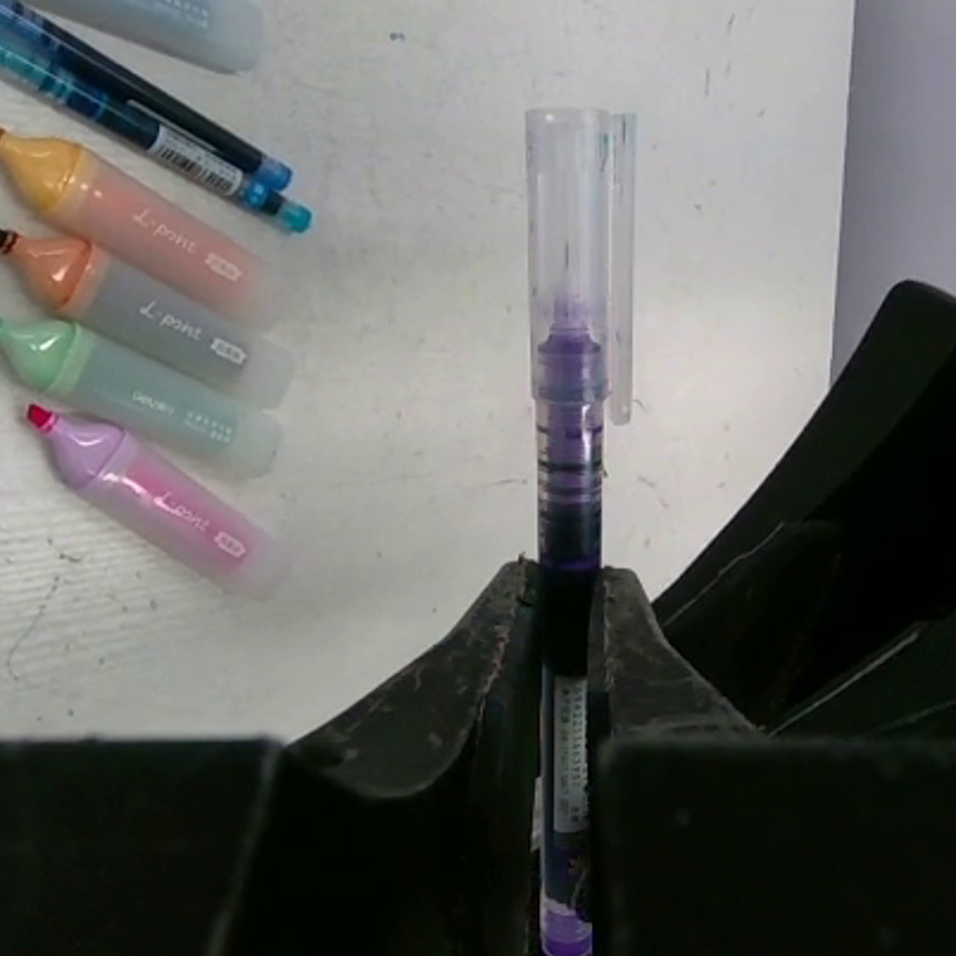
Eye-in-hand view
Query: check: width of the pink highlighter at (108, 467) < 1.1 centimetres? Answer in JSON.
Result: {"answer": false}
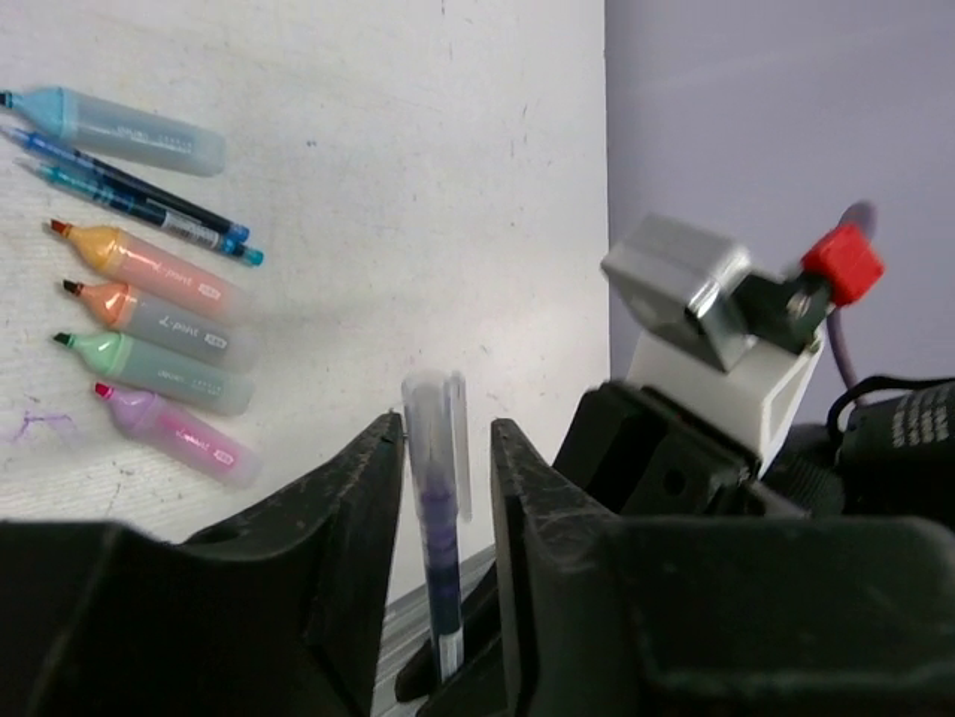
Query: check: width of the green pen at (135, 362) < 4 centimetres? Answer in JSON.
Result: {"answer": true}
